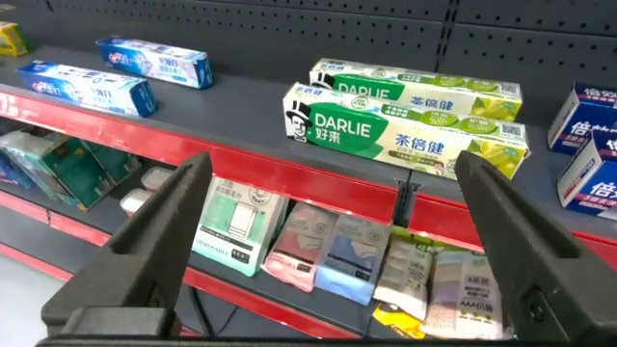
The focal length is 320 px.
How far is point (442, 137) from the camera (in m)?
0.269
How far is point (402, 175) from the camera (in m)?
0.300
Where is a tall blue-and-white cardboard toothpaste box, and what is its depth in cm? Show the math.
Location: (588, 179)
Edges: (587, 136), (587, 213)
Span in the image = 213 − 136 = 77 px
Physical span ≈ 6.2 cm
Distance = focal length × physical span / span in the image = 320 × 6.2 / 77 = 25.8 cm
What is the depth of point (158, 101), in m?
0.418
